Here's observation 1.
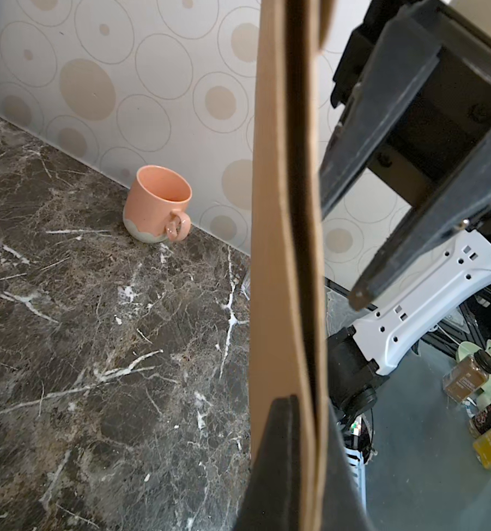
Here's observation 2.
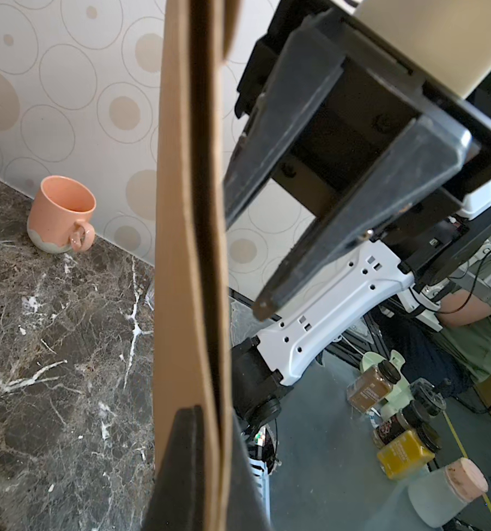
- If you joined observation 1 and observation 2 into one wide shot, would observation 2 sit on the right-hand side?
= yes
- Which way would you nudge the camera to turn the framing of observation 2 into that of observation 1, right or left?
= left
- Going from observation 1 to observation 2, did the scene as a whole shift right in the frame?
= no
